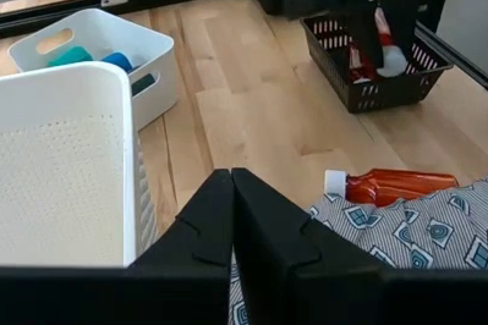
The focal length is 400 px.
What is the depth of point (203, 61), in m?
0.575
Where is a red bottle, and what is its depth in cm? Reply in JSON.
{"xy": [380, 187], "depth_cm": 33.7}
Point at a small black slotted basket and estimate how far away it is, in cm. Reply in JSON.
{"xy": [402, 91], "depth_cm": 42.9}
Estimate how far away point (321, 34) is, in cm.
51.8
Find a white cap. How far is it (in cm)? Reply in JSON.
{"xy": [334, 176], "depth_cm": 34.6}
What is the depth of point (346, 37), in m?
0.521
